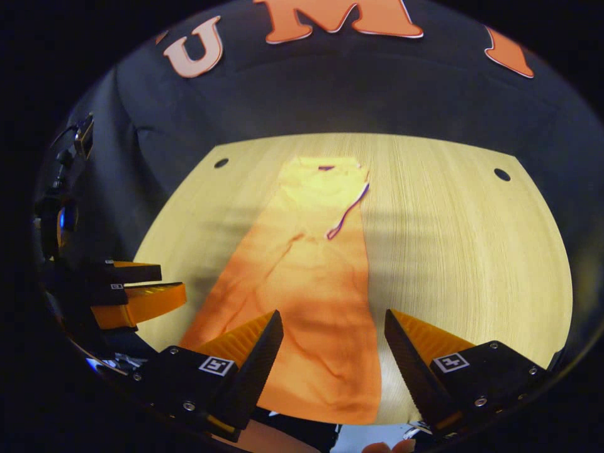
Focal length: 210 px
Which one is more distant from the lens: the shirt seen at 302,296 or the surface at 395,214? surface at 395,214
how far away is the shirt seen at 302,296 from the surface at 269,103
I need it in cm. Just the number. 59.1
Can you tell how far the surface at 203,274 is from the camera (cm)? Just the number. 33.8
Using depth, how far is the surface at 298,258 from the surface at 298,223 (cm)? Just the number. 8.4
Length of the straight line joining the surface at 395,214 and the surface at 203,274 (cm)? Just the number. 37.6
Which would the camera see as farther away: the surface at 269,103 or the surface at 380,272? surface at 269,103
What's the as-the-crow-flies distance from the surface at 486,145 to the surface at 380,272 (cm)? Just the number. 57.7
